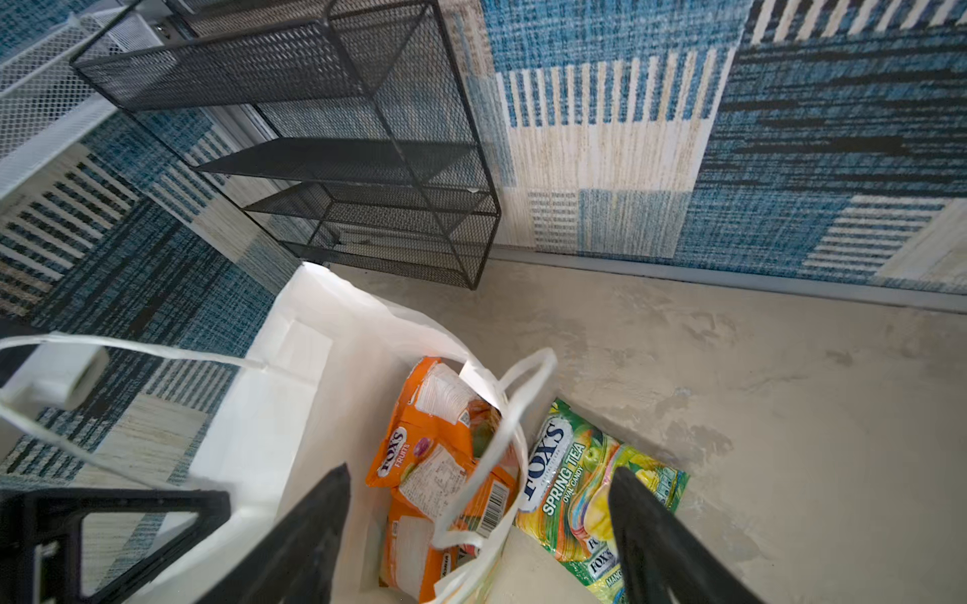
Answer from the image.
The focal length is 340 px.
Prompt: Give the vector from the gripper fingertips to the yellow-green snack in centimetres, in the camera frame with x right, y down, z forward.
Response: [10.3, 10.6, 26.0]

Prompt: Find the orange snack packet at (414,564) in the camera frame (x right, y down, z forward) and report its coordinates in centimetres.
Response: [-5.5, 21.6, 29.4]

